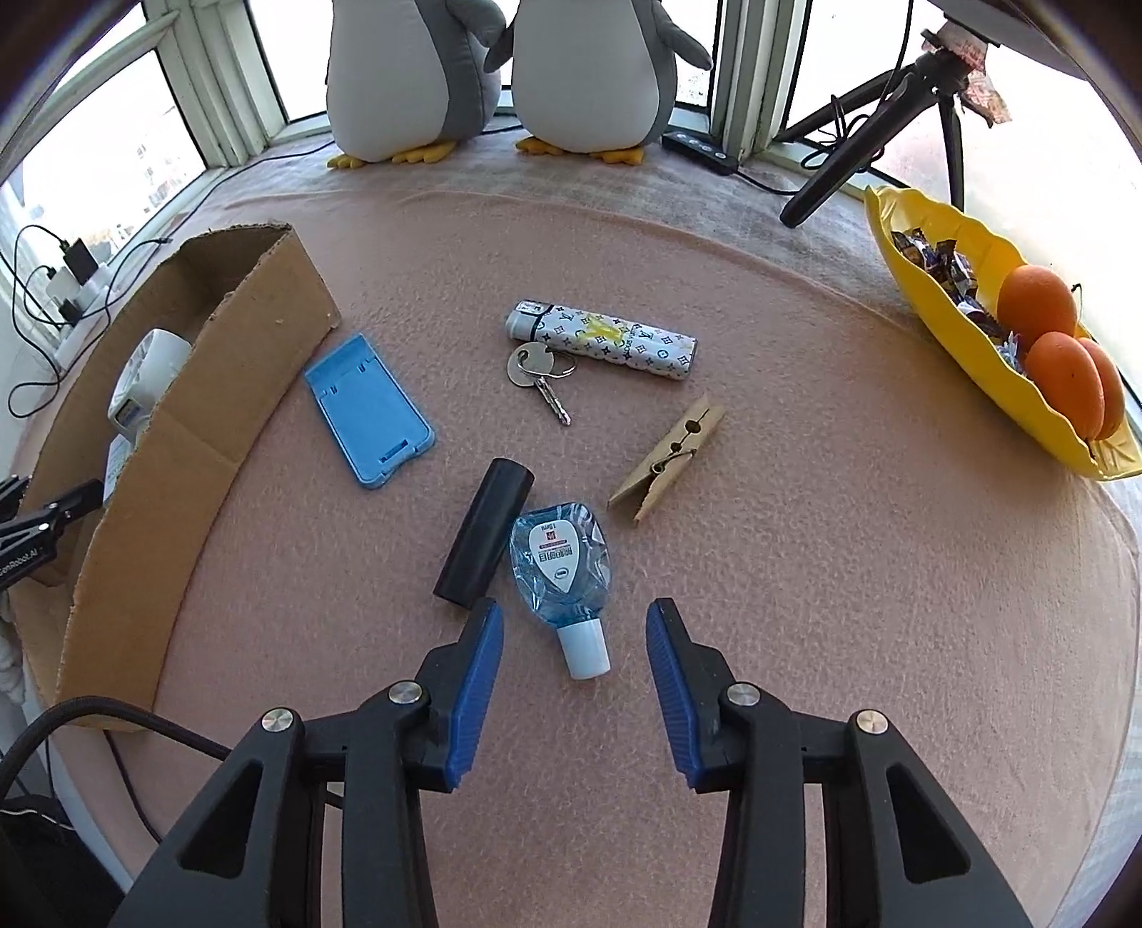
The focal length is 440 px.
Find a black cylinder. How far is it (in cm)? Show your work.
Location: (485, 532)
Endpoints: (454, 604), (516, 462)
Apparent size = √((516 − 454)² + (604 − 462)²) = 155 px
True size ≈ 5.1 cm
Depth = focal length × true size ÷ apparent size = 440 × 5.1 ÷ 155 = 14.5 cm
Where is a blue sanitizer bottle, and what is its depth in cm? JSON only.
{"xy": [561, 563], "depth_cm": 13.2}
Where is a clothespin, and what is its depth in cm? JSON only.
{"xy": [667, 460], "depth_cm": 15.1}
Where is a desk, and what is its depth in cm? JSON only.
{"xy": [820, 571], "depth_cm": 14.4}
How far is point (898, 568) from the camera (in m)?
0.14
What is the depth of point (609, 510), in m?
0.16
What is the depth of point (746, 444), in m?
0.16
